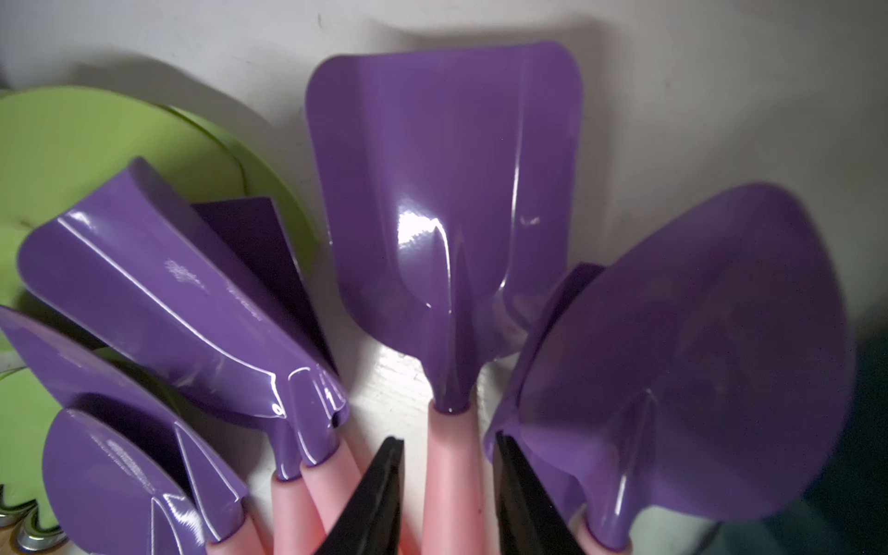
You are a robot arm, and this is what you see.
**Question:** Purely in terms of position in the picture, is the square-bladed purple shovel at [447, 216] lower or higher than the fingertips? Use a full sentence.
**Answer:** In the picture, the square-bladed purple shovel at [447, 216] appears higher than the fingertips.

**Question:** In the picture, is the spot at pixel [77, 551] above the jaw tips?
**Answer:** No.

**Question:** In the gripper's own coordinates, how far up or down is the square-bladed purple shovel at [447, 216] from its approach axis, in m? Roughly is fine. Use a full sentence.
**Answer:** In the end effector's frame, the vertical correction needed to align with the square-bladed purple shovel at [447, 216] is 0.06 meters up.

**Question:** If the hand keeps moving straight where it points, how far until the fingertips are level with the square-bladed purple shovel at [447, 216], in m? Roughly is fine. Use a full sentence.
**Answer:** Only counting the approach direction, the square-bladed purple shovel at [447, 216] is forward of the fingertip plane by 0.02 meters.

